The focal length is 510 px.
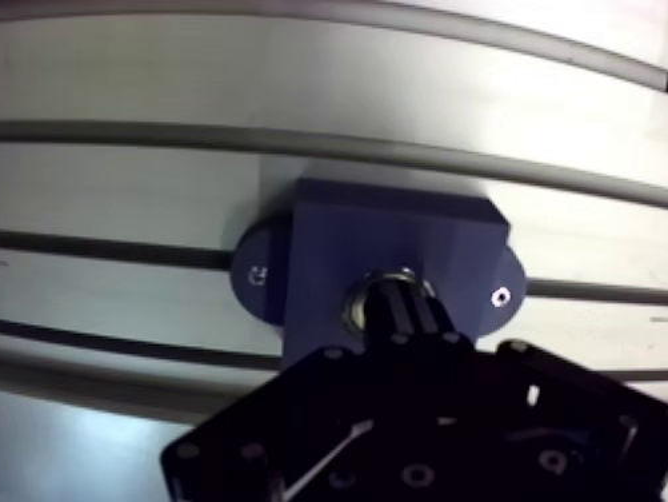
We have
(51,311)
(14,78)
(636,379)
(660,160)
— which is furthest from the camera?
(636,379)

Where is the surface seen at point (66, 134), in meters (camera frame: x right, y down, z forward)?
(-0.105, -0.047, 0.179)

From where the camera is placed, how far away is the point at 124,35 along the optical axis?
0.520 ft

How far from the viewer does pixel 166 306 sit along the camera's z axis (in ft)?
0.688

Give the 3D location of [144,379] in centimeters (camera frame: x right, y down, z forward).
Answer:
(-9.1, 6.2, 23.0)

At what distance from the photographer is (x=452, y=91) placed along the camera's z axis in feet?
0.565

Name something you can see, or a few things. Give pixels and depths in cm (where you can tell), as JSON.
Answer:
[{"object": "slotted table", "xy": [82, 187], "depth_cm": 18.4}, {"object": "blue housing", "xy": [395, 224], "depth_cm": 17.0}, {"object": "bearing", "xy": [356, 313]}]

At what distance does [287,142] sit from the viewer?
0.184m

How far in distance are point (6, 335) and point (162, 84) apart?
15.4cm

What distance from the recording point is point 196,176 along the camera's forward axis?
18.4 cm

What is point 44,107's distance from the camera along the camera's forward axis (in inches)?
6.60

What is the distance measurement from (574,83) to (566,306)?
100 millimetres

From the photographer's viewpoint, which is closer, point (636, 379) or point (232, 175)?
point (232, 175)

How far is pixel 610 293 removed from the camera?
0.219 meters

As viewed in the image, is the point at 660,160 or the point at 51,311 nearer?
the point at 660,160

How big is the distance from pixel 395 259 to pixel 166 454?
0.105 metres

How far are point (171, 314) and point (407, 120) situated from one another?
0.413 ft

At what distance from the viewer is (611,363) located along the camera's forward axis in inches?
9.18
